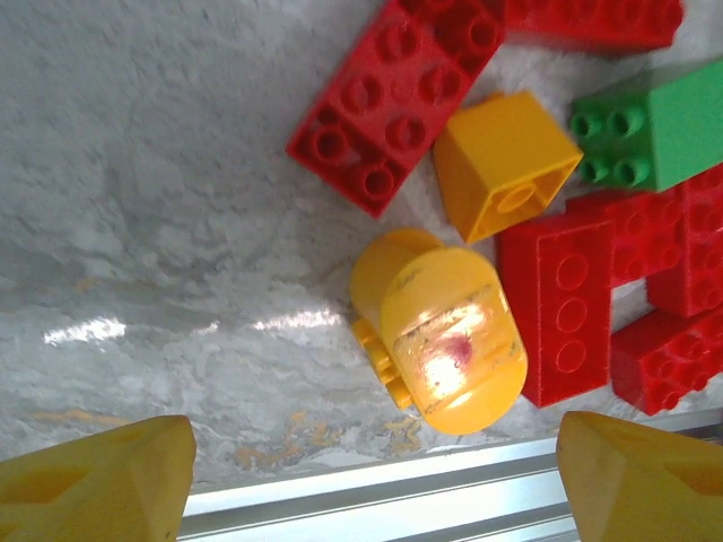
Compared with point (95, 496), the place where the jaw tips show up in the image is higher.
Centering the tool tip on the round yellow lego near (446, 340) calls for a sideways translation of 20 millimeters to the right.
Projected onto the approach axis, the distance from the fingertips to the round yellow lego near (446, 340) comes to 34 millimeters.
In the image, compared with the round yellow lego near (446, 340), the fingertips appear lower.
